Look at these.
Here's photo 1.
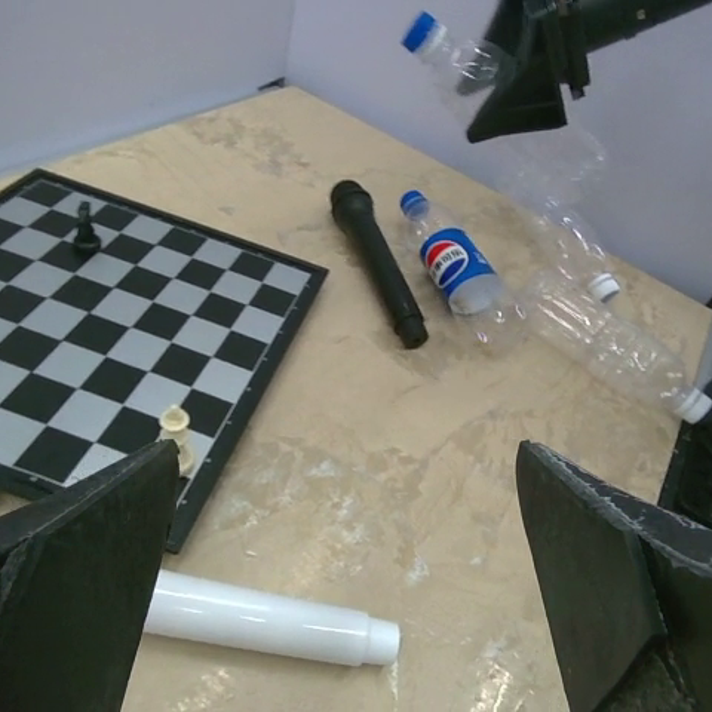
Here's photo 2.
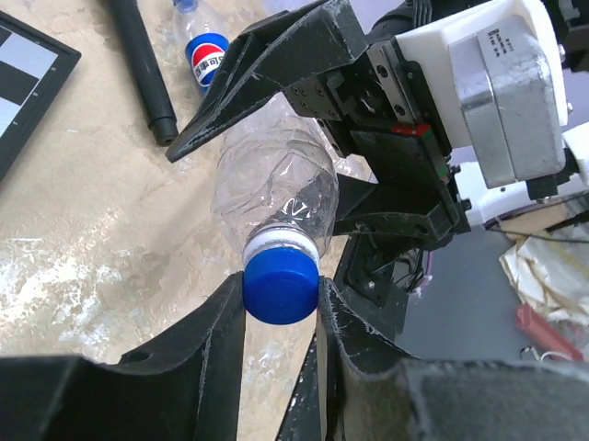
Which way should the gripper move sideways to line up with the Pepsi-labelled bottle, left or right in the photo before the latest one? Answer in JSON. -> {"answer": "right"}
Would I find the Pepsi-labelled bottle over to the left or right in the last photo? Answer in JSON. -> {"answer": "left"}
